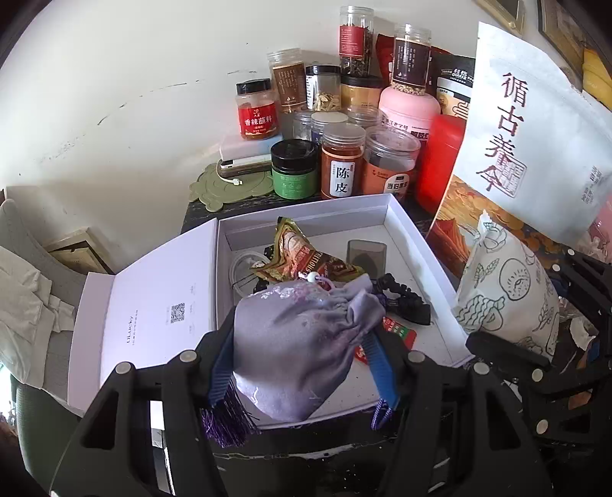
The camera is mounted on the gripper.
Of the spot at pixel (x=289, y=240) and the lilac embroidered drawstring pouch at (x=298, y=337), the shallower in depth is the lilac embroidered drawstring pouch at (x=298, y=337).
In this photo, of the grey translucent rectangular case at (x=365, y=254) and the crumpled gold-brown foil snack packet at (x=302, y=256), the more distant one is the grey translucent rectangular case.
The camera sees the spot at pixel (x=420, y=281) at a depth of 254 mm.
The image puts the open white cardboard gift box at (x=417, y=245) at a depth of 250 mm.
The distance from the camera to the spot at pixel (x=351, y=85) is 330 mm.
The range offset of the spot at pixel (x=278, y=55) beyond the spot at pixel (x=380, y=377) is 208 mm.
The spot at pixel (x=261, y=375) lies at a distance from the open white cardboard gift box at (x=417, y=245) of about 230 mm.
